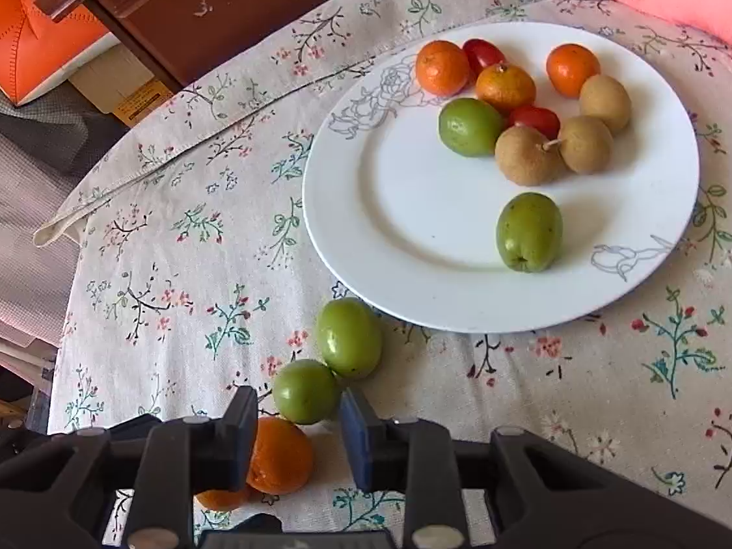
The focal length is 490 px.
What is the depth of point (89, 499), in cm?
7.0
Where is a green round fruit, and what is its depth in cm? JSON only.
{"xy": [306, 391], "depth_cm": 18.8}
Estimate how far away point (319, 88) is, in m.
0.328
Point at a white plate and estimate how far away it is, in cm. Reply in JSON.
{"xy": [400, 215], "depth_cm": 23.0}
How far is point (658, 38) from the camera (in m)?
0.202
